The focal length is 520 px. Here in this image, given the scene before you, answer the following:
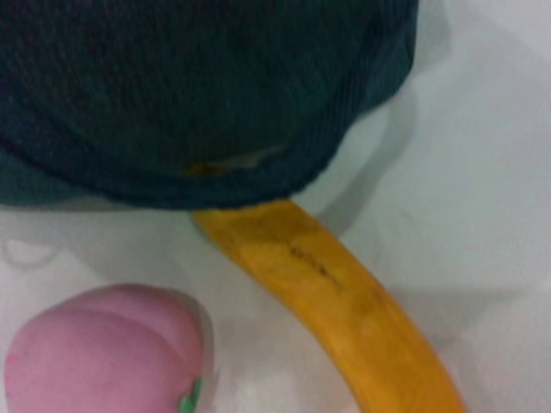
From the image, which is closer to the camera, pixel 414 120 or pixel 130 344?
pixel 130 344

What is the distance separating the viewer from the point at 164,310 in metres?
0.200

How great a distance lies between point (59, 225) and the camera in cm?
24.5

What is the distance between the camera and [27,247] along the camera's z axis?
24.0cm

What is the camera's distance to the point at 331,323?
7.78 inches

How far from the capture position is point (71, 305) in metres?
0.195

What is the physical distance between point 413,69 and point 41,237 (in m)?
0.197

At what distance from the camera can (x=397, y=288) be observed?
22.3cm

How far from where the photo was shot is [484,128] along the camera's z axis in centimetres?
25.1

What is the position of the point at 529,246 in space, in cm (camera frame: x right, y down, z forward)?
(10.8, 1.7, 23.0)

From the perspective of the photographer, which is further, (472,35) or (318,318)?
(472,35)

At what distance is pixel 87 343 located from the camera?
0.180 metres

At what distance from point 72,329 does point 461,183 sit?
0.174 m

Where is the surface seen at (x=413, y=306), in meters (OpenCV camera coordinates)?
(0.056, 0.041, 0.220)

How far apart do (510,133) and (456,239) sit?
0.062 m

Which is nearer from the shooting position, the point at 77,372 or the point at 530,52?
the point at 77,372

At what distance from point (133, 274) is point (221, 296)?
0.135 feet
